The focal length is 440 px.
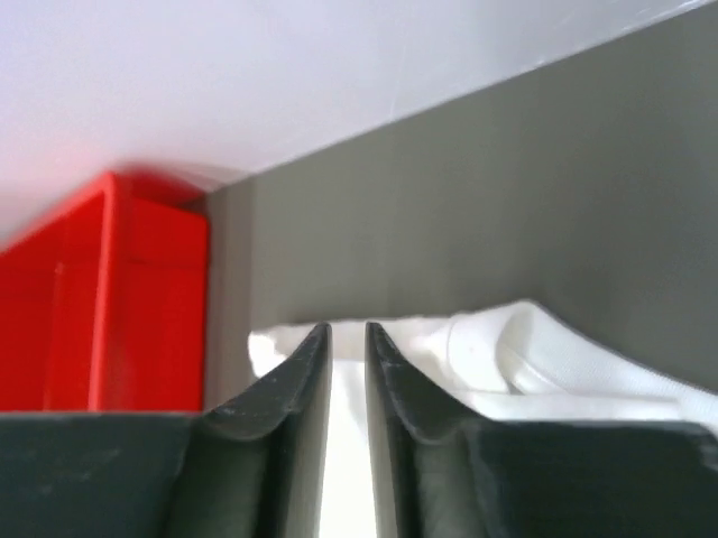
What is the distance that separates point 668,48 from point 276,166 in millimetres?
217

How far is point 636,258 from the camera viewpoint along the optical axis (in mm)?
147

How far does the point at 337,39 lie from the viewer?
18.0 centimetres

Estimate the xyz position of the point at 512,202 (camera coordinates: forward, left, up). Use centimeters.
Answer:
(18.0, -6.3, 2.9)

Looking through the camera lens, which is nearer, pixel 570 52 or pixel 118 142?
pixel 570 52

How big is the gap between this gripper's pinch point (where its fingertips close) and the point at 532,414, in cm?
7.6

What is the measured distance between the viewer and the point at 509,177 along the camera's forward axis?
0.597ft

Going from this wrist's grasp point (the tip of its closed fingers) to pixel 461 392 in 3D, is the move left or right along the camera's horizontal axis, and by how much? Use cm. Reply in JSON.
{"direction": "right", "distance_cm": 4.6}

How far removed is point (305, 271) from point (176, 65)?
12.4 cm

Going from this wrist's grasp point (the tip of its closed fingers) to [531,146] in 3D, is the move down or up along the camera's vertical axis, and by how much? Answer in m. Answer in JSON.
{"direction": "up", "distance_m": 0.071}

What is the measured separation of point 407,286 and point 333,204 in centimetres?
7.3

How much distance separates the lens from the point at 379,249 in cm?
22.5

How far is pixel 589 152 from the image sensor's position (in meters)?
0.16

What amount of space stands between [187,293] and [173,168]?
8.9 centimetres

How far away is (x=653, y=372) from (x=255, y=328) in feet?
0.72

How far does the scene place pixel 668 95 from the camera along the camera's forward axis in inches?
5.79

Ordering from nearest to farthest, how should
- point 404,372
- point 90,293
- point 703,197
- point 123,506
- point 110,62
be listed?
1. point 123,506
2. point 404,372
3. point 703,197
4. point 110,62
5. point 90,293

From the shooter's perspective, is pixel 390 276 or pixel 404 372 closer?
pixel 404 372

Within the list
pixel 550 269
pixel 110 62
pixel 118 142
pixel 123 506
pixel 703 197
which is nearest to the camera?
pixel 123 506

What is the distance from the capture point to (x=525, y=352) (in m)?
0.17

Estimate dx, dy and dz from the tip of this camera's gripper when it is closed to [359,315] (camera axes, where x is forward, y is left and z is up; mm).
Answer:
(80, -4, -2)

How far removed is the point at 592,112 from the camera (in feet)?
0.53

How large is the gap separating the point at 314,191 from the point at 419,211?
0.263 ft

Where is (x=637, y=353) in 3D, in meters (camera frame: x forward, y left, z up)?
(0.144, -0.092, -0.027)

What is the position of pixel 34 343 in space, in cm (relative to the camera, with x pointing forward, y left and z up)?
(57.1, 42.7, -9.3)

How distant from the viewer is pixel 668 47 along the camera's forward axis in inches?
5.86

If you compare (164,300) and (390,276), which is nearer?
(390,276)
